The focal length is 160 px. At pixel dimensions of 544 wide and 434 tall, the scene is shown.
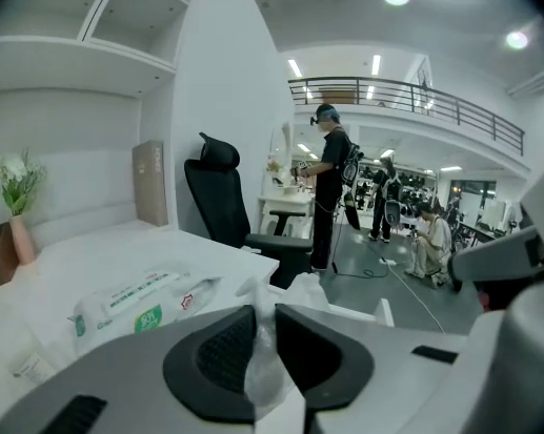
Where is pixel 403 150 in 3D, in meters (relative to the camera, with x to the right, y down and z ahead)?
(3.565, -1.874, 3.519)

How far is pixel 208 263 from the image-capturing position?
30.3 cm

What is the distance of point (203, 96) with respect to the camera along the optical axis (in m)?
0.695

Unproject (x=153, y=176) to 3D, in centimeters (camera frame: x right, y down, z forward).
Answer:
(-37.1, -13.7, 42.4)

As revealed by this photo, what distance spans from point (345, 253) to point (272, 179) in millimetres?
1567

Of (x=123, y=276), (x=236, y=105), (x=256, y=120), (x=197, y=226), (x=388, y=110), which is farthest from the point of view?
(x=388, y=110)

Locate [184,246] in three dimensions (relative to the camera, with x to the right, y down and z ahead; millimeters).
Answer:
(-218, 71, 359)

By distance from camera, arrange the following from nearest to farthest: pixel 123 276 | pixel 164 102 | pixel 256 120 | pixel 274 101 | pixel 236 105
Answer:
pixel 123 276, pixel 164 102, pixel 236 105, pixel 256 120, pixel 274 101

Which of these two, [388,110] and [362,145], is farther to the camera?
[362,145]

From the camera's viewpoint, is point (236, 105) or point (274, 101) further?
point (274, 101)

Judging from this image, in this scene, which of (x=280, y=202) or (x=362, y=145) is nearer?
(x=280, y=202)

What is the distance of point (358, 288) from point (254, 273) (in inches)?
63.39

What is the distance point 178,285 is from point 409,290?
221.1 cm

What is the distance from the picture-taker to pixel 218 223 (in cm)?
72.4

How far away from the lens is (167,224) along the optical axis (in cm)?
46.7

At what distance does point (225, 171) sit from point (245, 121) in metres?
0.495

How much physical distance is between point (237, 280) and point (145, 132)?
595mm

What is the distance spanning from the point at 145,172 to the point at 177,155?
0.837ft

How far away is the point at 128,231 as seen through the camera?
1.294 ft

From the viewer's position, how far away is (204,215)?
63.9 centimetres

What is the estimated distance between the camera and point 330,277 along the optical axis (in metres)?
1.584

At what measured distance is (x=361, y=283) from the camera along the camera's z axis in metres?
1.527

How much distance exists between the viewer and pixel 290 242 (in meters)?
0.510
